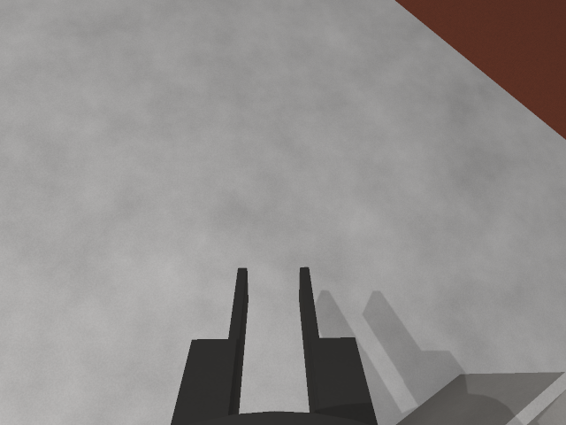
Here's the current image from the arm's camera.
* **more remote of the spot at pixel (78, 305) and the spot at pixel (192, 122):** the spot at pixel (192, 122)
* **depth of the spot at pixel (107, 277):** 241 millimetres
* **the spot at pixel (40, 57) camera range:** 286 millimetres
